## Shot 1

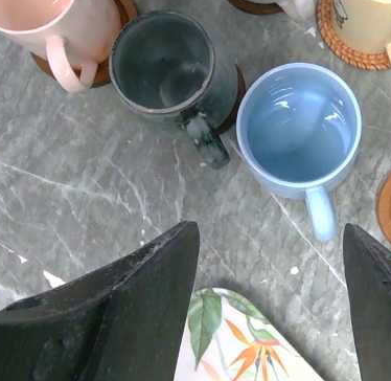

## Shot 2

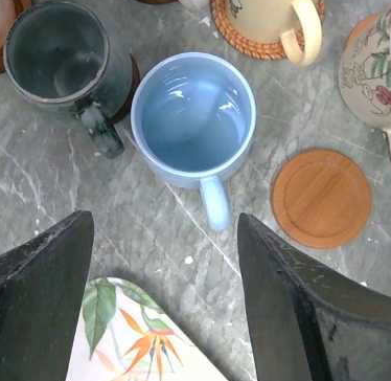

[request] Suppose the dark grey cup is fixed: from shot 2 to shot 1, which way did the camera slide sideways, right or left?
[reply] Left.
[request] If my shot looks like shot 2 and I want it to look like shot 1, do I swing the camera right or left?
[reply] Left.
